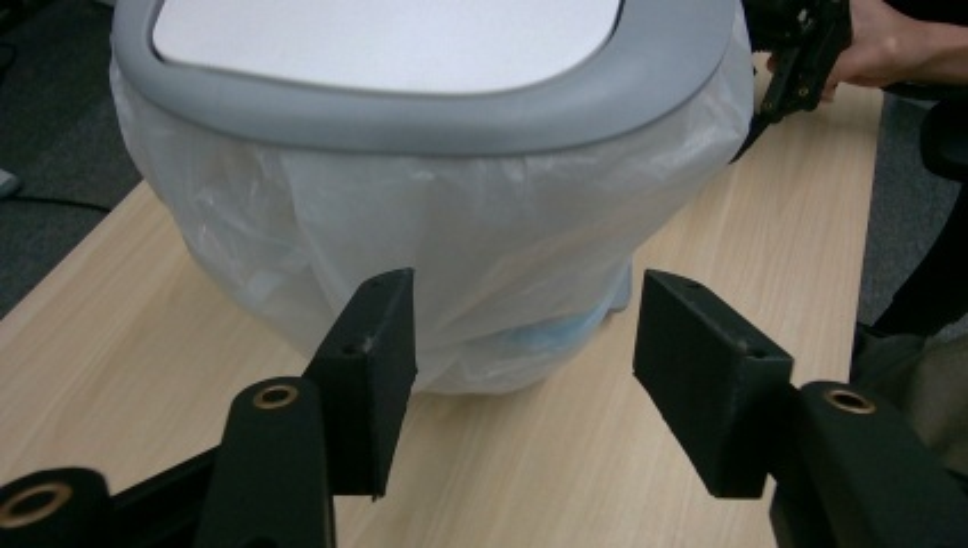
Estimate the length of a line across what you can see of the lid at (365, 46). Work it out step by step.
Real span: about 13.3 cm
Edges: (156, 46), (599, 46)
Apparent span = 599 - 156 = 443 px
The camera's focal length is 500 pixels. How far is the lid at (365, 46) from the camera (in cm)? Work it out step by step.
Distance from the camera = focal length * real span / apparent span = 500 * 13.3 / 443 = 15.0 cm
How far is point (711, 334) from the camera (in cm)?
7.8
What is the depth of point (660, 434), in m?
0.33
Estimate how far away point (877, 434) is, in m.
0.06
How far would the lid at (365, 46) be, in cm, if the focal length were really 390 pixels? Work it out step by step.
Distance from the camera = focal length * real span / apparent span = 390 * 13.3 / 443 = 11.7 cm
